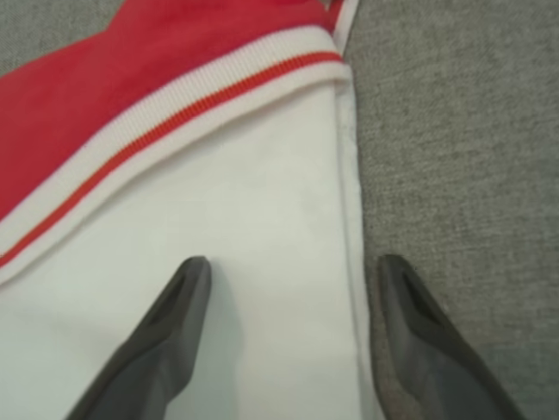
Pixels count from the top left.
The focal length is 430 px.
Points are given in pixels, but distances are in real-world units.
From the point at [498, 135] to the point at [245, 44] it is 6.3 centimetres.
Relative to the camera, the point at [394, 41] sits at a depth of 10.6 centimetres.
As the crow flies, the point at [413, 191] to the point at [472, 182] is 1.2 centimetres.
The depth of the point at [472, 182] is 9.2 centimetres.
